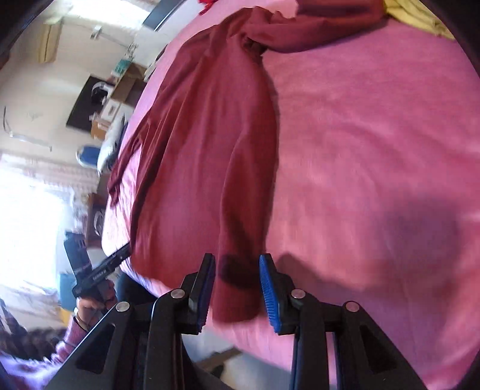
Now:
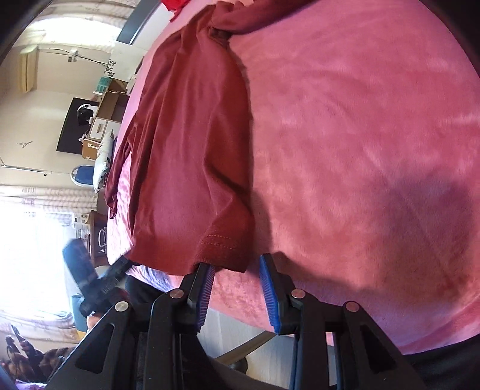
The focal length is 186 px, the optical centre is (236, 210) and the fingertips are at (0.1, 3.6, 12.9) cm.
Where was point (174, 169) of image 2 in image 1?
[185, 189]
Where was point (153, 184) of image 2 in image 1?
[160, 196]
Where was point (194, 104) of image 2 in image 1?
[215, 121]
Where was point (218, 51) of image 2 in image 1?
[249, 66]
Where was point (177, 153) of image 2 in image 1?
[190, 171]
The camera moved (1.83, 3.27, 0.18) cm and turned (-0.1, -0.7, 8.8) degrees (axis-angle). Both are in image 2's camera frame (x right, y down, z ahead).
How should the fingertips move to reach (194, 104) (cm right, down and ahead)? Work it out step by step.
Match in image 1: (215, 121)
Lens distortion: too large to triangulate
Estimated depth ≈ 18.5 cm
Right of the camera ≈ -4.9 cm
Down from the camera ≈ -12.2 cm
Offset = (right, down, depth) - fingertips = (-4.9, -12.2, 18.5) - (0.1, 3.6, 12.9) = (-5.0, -15.8, 5.6) cm
Is that point where the fingertips would close? no
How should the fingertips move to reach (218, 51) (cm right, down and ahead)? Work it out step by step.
Match in image 1: (249, 66)
Lens distortion: too large to triangulate
Estimated depth ≈ 16.4 cm
Right of the camera ≈ -2.2 cm
Down from the camera ≈ -19.4 cm
Offset = (right, down, depth) - fingertips = (-2.2, -19.4, 16.4) - (0.1, 3.6, 12.9) = (-2.3, -23.0, 3.5) cm
Is that point where the fingertips would close? no
